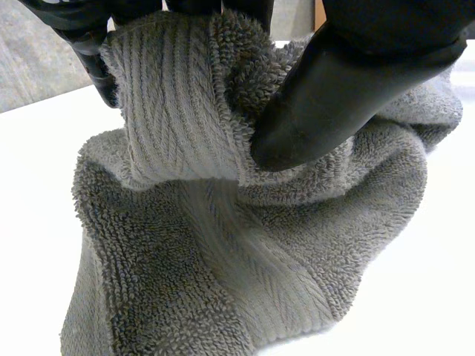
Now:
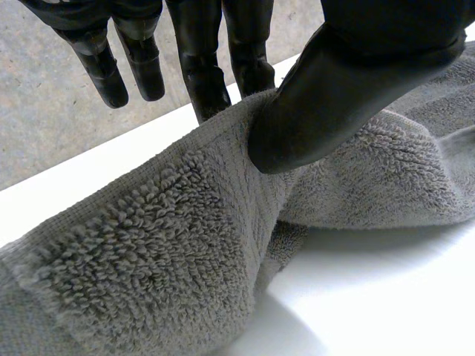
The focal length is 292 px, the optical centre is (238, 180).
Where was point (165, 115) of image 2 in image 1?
[10, 111]
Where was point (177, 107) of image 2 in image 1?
[28, 103]
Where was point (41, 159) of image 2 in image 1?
out of view
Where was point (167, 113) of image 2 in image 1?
[13, 109]
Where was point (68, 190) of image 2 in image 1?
out of view
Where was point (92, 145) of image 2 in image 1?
out of view
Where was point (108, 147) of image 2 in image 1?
out of view
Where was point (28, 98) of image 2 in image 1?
out of view
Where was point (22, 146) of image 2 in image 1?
out of view
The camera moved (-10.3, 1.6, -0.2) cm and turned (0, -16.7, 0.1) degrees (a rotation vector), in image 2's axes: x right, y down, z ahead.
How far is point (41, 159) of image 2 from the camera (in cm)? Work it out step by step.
Same point in image 1: out of view, so can't triangulate
Depth by eye ≈ 59.2 cm
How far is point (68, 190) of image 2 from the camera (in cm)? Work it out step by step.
Same point in image 1: out of view, so can't triangulate
Depth by eye ≈ 49.4 cm
